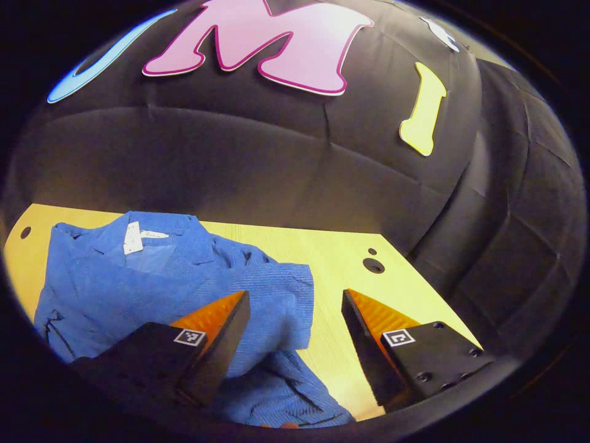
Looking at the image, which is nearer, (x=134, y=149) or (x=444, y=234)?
(x=134, y=149)

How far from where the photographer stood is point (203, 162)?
12.18 inches

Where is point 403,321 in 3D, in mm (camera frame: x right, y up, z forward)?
(58, -60, 81)

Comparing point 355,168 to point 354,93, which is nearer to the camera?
point 354,93

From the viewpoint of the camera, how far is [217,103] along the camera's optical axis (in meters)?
0.25

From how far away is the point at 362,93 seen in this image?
0.962 ft

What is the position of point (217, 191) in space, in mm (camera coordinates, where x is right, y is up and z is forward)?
(-148, 65, 351)

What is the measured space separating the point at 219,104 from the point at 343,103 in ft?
0.73

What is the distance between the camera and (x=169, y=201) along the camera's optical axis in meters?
0.33

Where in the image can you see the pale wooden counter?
(344, 258)

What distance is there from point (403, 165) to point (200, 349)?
555mm

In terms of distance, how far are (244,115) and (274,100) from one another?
58 millimetres

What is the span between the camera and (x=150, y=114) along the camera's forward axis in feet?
0.70

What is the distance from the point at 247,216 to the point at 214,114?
0.24m

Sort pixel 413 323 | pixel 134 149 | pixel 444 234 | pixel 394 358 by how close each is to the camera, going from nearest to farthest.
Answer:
pixel 394 358, pixel 413 323, pixel 134 149, pixel 444 234

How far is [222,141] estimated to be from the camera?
0.968ft

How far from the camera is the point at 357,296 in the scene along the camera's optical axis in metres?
0.12

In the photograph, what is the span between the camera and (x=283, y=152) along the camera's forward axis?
0.33 meters
